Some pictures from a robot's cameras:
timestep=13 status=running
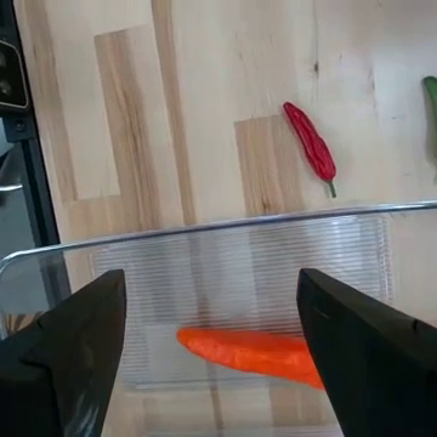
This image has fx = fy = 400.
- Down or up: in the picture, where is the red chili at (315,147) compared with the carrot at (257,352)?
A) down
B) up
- B)
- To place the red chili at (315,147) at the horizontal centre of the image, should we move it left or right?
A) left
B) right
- A)
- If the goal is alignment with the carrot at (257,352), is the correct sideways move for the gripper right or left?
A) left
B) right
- B)
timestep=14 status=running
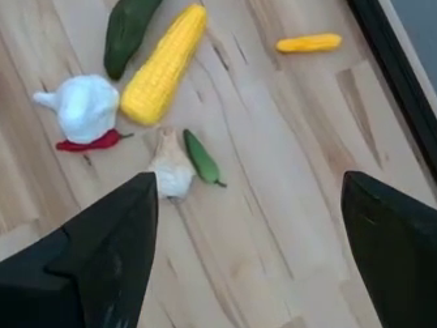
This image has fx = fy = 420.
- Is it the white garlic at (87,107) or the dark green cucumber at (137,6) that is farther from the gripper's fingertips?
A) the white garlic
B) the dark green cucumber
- B)
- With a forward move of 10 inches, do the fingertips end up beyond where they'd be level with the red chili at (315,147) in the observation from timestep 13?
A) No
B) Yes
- B)
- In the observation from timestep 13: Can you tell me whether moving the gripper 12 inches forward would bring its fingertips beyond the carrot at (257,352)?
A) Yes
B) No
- A)
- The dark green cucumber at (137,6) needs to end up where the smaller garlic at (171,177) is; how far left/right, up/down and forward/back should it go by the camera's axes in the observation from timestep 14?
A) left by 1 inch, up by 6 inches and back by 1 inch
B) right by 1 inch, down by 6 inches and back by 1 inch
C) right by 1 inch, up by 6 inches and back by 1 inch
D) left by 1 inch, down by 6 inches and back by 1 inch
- B)
